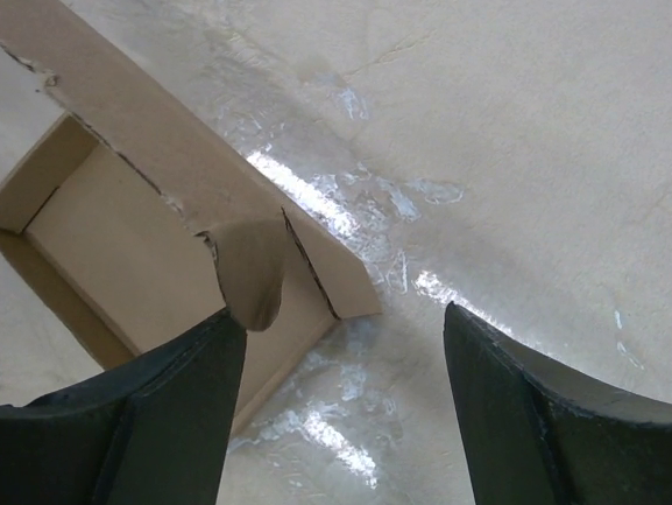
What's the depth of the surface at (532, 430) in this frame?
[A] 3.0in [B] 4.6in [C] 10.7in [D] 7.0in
A
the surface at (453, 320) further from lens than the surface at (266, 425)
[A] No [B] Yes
A
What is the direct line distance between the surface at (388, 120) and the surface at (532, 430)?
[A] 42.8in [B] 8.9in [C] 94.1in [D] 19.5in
B
